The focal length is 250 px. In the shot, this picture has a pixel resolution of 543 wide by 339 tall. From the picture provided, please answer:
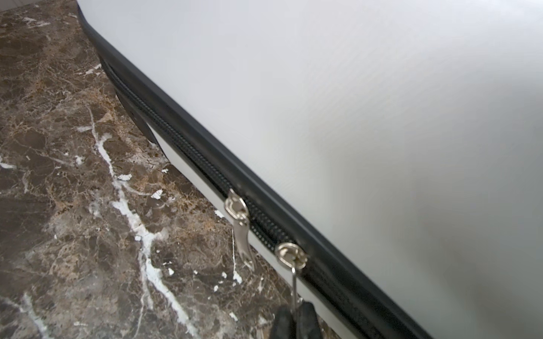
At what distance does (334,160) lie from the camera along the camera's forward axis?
61mm

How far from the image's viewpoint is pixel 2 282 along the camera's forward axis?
0.681 feet

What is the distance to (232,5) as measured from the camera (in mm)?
65

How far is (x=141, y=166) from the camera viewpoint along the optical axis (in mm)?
265

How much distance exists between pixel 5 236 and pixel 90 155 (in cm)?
8.7

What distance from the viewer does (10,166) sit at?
268mm

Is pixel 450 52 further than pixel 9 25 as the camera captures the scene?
No

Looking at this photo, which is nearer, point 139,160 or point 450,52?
point 450,52

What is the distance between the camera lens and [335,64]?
0.168 ft

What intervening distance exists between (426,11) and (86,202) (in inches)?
11.22

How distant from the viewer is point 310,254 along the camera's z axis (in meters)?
0.084

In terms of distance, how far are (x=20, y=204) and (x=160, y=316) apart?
0.547 ft

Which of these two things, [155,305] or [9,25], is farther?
[9,25]

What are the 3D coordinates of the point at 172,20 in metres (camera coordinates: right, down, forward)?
(-0.032, -0.046, 0.088)

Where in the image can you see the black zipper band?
[185, 145]

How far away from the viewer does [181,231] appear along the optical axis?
22.5cm

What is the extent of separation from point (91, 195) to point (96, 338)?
0.382 ft

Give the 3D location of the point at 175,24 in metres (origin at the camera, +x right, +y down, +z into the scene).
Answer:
(-0.031, -0.044, 0.087)
